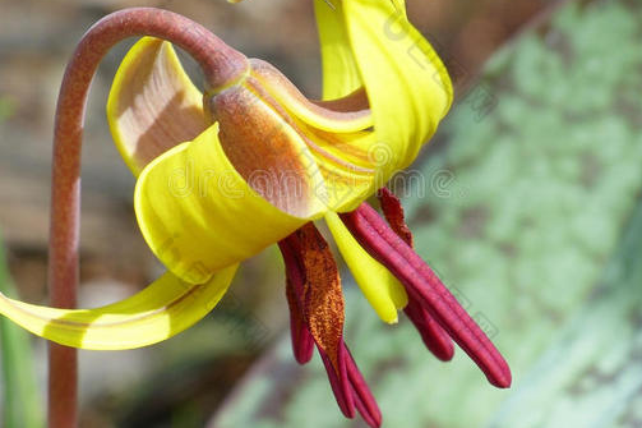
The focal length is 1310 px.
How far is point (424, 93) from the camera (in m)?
0.108
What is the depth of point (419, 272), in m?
0.119
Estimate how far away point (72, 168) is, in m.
0.123
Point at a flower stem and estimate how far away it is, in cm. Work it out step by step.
Pixel: (72, 150)
Endpoints: (52, 426), (152, 8)
Apparent span = sqrt((152 - 52)^2 + (426 - 8)^2) = 430 px
True span: about 3.9 cm
Depth = focal length * true span / apparent span = 1310 * 3.9 / 430 = 11.9 cm
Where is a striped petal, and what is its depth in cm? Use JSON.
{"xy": [116, 317], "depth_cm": 11.5}
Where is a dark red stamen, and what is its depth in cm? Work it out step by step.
Pixel: (322, 321)
Endpoints: (294, 234), (373, 426)
Apparent span = sqrt((373 - 294)^2 + (426 - 234)^2) = 208 px
True span: about 1.9 cm
Depth = focal length * true span / apparent span = 1310 * 1.9 / 208 = 12.0 cm
